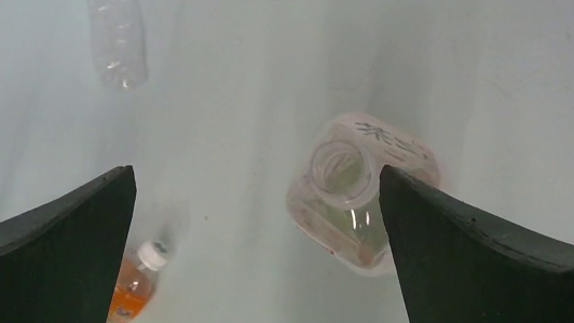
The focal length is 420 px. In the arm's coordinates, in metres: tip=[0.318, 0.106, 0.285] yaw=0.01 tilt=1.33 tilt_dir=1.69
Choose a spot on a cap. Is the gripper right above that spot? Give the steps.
Cap: pixel (152, 252)
Spot straight below the gripper: (326, 219)
Gap right in the image ≈ -0.244 m
Gap up in the image ≈ 0.016 m (measured parallel to the ground, though from here the point appears below the landing spot)
Image right, in the arm's axes = (cos(yaw), sin(yaw)) = (cos(0.01), sin(0.01)) = (1.000, 0.010)
Image up, in the arm's axes = (-sin(yaw), cos(yaw)) = (-0.010, 1.000)
Move = gap right × image right + gap up × image up = -0.244 × (1.000, 0.010) + 0.016 × (-0.010, 1.000) = (-0.244, 0.014) m
Target = tip + move = (0.318, 0.106) + (-0.244, 0.014) = (0.074, 0.120) m
Distance to move = √((-0.244)² + 0.014²) = 0.244 m
Lined up (within 0.02 m)? 0.244 ≥ 0.02, so no
